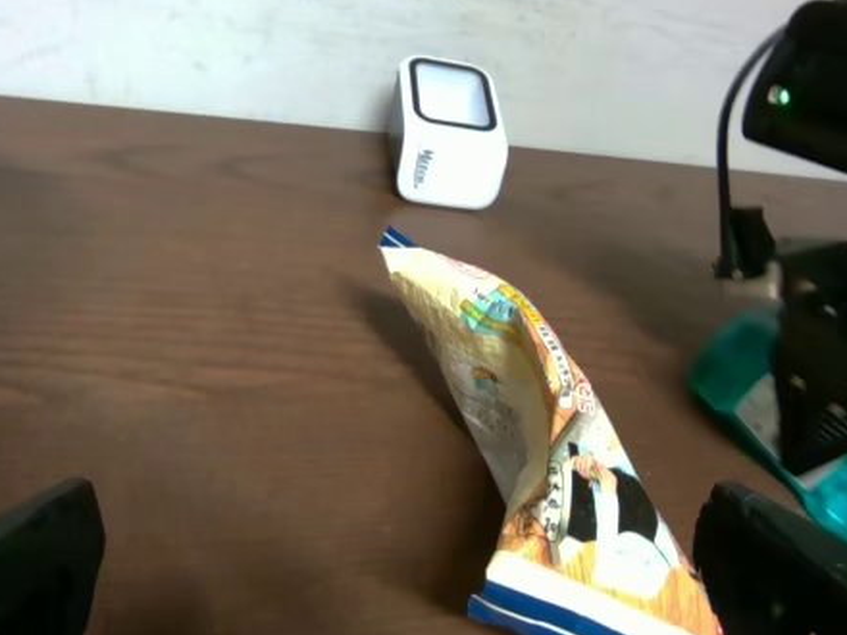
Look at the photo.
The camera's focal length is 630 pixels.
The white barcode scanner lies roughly 16.9 inches from the fingertips.
